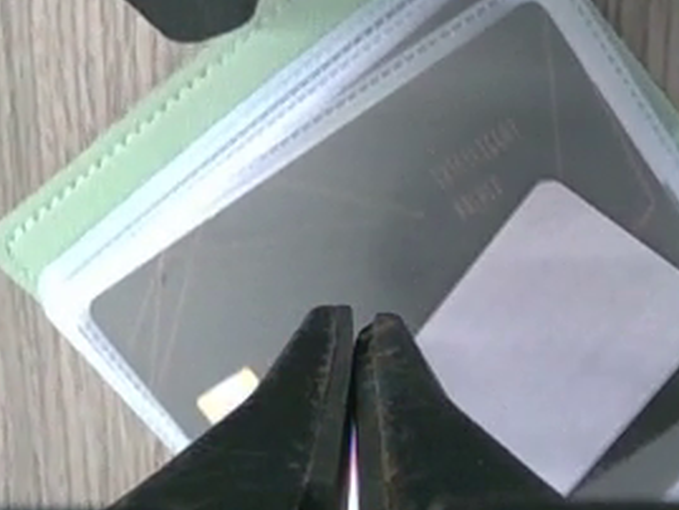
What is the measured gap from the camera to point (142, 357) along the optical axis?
17.6cm

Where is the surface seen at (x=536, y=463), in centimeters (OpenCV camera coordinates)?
(3.1, 3.3, 17.5)

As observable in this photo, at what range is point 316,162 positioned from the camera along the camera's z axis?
0.554ft

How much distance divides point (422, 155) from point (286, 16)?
0.114 ft

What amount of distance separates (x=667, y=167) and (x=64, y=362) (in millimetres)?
110

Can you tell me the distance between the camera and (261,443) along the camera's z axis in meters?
0.097

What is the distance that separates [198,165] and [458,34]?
4.9 centimetres

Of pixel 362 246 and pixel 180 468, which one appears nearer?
pixel 180 468

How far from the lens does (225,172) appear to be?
0.576ft

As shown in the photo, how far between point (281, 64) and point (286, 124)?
0.041 ft

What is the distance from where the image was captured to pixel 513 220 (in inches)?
6.48

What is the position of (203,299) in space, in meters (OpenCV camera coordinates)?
(-0.021, 0.007, 0.173)

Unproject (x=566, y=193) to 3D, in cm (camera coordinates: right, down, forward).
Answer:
(3.4, -0.9, 16.3)

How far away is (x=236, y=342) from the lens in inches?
6.84

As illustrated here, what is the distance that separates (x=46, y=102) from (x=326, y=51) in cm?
5.1

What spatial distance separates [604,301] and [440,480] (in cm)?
8.6

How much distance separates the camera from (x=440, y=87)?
0.534 feet

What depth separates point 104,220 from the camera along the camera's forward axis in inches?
7.44

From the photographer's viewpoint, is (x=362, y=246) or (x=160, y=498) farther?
(x=362, y=246)

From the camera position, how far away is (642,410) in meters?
0.171
